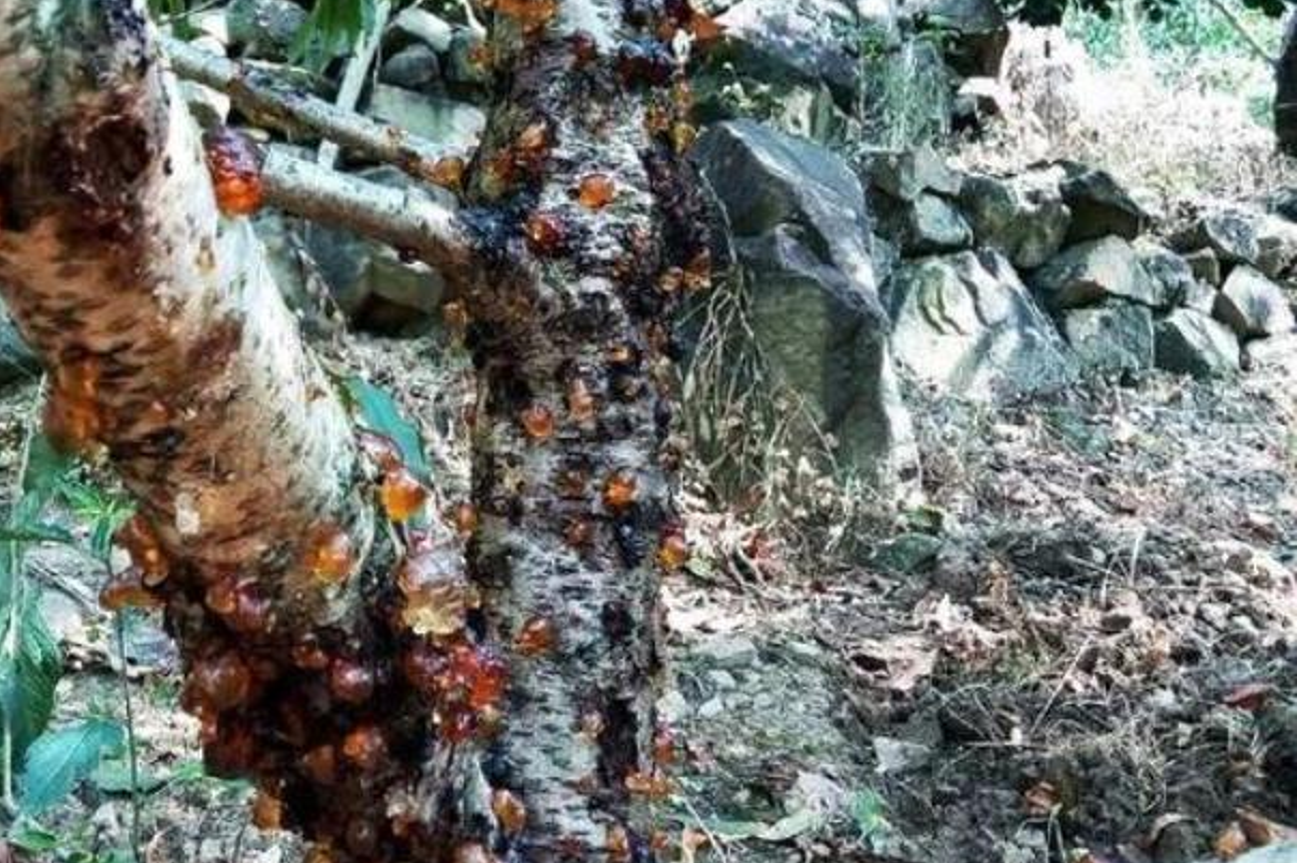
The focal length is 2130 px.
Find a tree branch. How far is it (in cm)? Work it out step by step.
Location: (305, 112)
Opposite edges: (168, 50), (456, 179)
Apparent span = √((456 - 168)² + (179 - 50)²) = 316 px
True span ≈ 18.3 cm
Depth = focal length × true span / apparent span = 2130 × 18.3 / 316 = 123.4 cm
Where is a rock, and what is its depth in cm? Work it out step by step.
Location: (802, 299)
Opposite edges: (741, 119), (866, 479)
Apparent span = √((866 - 741)² + (479 - 119)²) = 381 px
True span ≈ 54.3 cm
Depth = focal length × true span / apparent span = 2130 × 54.3 / 381 = 303.6 cm
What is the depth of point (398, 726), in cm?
105.5
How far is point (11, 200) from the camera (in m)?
0.865
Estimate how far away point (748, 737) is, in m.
2.244
